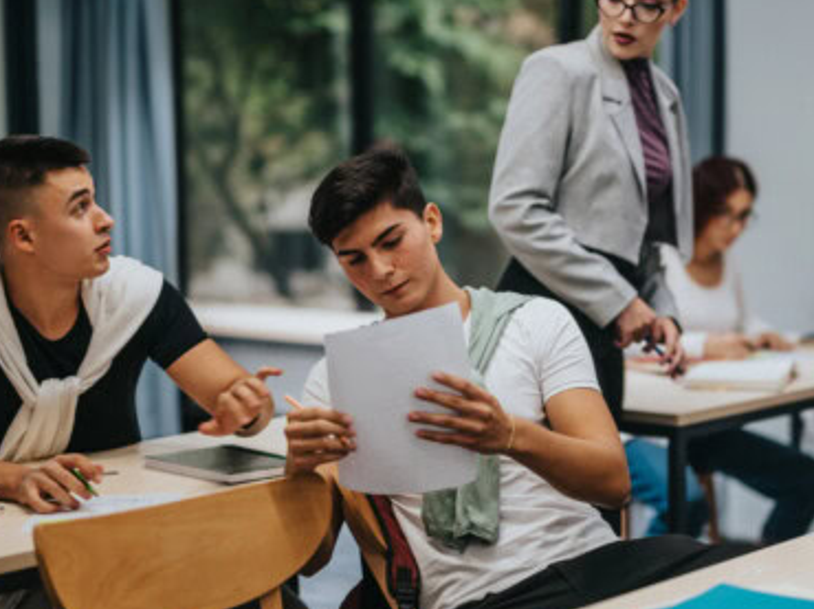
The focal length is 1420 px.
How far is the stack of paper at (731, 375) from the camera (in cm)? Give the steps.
Opposite edges: (683, 374), (795, 374)
Real span ≈ 27.1 cm
Span in pixels = 795 - 683 = 112 px
Distance = focal length × real span / span in pixels = 1420 × 27.1 / 112 = 343.6 cm
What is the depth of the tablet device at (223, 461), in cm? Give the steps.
Opposite edges: (144, 464), (285, 464)
Real span ≈ 24.3 cm
Span in pixels = 285 - 144 = 141 px
Distance = focal length × real span / span in pixels = 1420 × 24.3 / 141 = 244.7 cm
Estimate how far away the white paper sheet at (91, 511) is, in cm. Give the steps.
Opposite edges: (23, 526), (178, 493)
Real span ≈ 24.4 cm
Span in pixels = √((178 - 23)² + (526 - 493)²) = 158 px
Distance = focal length × real span / span in pixels = 1420 × 24.4 / 158 = 219.3 cm
